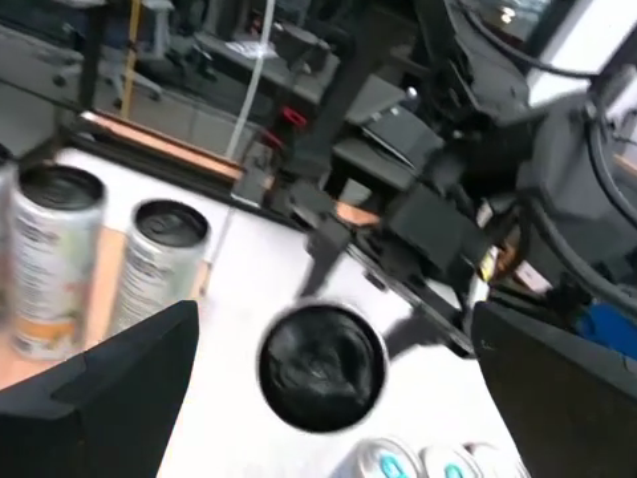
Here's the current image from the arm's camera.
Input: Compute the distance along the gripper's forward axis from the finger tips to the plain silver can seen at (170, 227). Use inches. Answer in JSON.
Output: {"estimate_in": 7.5}
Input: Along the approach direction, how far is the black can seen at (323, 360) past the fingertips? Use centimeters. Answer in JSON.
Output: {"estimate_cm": 6.6}
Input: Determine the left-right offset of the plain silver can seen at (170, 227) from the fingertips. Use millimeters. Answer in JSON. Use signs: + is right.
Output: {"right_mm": -97}
